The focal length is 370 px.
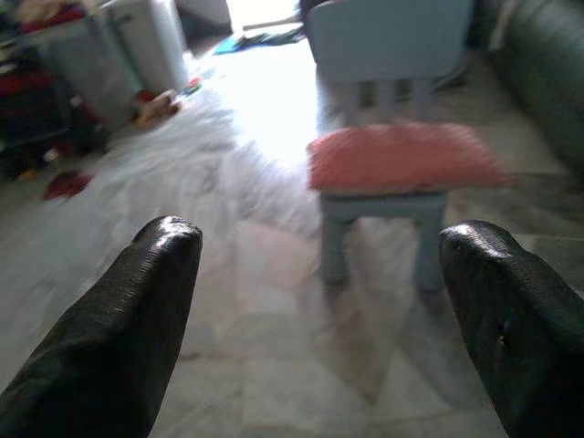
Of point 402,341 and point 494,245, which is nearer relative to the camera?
point 494,245

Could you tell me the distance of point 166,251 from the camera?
8.0 centimetres

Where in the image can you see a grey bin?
(151,42)

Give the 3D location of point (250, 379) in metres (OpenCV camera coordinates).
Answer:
(-0.107, 0.377, 0.877)

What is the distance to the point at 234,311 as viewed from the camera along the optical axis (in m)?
1.027

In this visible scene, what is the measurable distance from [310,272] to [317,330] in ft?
0.643

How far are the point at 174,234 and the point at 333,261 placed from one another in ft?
3.051

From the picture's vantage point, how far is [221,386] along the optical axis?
87.5cm

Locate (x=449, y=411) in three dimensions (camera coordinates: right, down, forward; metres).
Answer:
(0.327, 0.411, 0.795)

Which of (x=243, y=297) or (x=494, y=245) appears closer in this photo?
(x=494, y=245)

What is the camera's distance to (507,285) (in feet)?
0.234

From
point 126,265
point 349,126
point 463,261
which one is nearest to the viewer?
point 126,265

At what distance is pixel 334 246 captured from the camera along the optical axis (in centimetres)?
97.9

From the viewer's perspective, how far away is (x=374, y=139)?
2.966 ft

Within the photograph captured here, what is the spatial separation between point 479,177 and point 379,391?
0.517 meters

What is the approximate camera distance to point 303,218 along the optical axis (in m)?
1.276

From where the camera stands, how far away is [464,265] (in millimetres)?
90

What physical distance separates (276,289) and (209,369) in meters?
0.274
